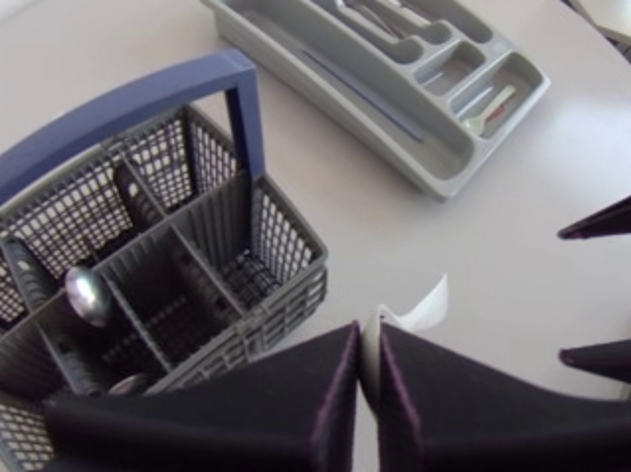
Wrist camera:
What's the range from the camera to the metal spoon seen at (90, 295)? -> I'd say 8.4 inches.
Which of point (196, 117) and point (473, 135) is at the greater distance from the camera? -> Point (473, 135) is further.
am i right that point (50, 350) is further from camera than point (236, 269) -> No
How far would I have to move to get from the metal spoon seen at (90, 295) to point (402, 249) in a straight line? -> Best guess: 10.5 inches.
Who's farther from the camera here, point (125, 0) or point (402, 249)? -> Farther: point (125, 0)
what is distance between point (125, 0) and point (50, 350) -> Around 19.8 inches, point to point.
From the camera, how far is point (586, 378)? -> 13.8 inches from the camera.
